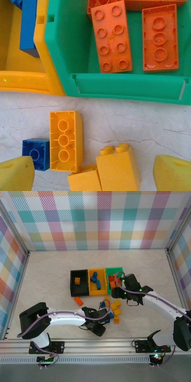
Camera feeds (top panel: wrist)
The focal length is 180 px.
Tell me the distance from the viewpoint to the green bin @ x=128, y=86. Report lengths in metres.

0.153 m.

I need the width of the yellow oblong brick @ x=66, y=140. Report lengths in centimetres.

3.6 cm.

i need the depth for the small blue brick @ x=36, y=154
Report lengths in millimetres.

202 mm.

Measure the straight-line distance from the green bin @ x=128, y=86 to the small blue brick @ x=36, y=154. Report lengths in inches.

5.1 in.

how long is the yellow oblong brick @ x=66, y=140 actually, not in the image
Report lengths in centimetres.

6.4 cm.

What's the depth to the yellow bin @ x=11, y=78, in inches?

7.6 in.

